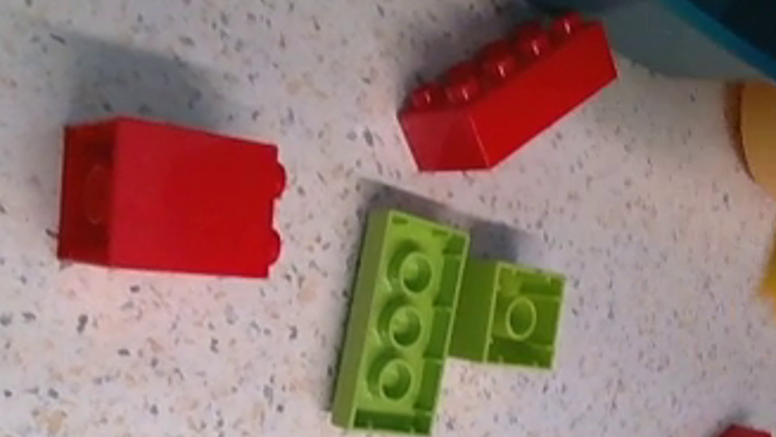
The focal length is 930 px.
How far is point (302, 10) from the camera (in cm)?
24.8
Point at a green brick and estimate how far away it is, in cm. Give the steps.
Pixel: (409, 276)
Edges: (379, 430), (420, 220)
Size in pixels = sqrt((420 - 379)^2 + (430 - 220)^2) = 214 px
Physical size ≈ 6.3 cm
Distance from the camera = focal length * physical size / size in pixels = 930 * 6.3 / 214 = 27.4 cm
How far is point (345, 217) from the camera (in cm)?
26.6
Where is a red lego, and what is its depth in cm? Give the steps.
Pixel: (162, 198)
Edges: (62, 188), (273, 206)
Size in pixels = sqrt((273 - 62)^2 + (206 - 188)^2) = 212 px
Physical size ≈ 4.7 cm
Distance from the camera = focal length * physical size / size in pixels = 930 * 4.7 / 212 = 20.6 cm
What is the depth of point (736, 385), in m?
0.423
